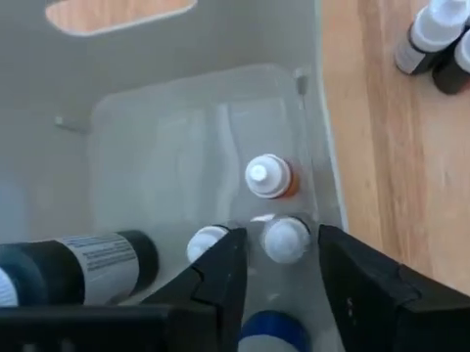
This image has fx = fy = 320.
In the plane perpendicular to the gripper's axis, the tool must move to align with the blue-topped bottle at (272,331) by zero centimetres left and five centimetres down.
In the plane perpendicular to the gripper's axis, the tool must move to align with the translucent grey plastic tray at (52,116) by eleven centimetres left and three centimetres up.
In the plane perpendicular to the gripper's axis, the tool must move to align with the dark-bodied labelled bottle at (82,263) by seven centimetres left and one centimetre down.
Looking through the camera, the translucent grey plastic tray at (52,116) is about sixteen centimetres away.
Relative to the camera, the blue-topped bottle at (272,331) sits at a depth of thirteen centimetres.
